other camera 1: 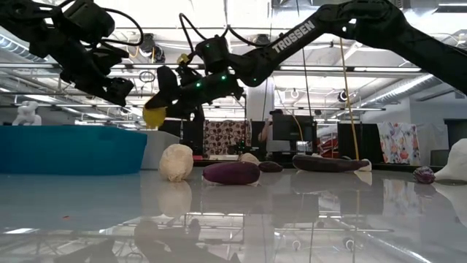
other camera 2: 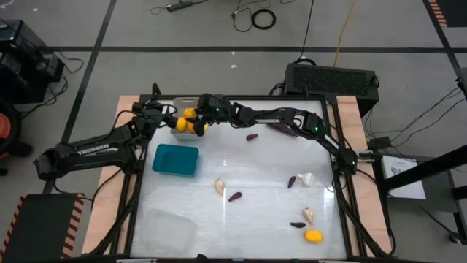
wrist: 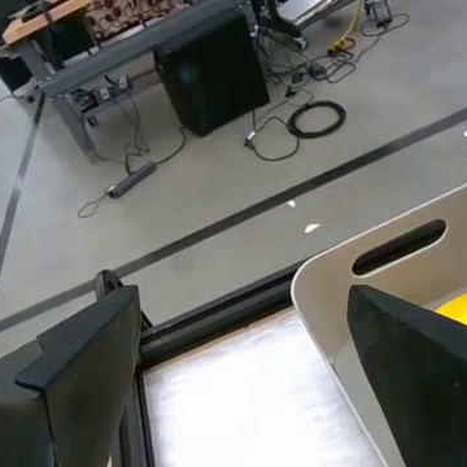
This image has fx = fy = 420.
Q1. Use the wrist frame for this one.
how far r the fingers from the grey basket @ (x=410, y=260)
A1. ~17.3cm

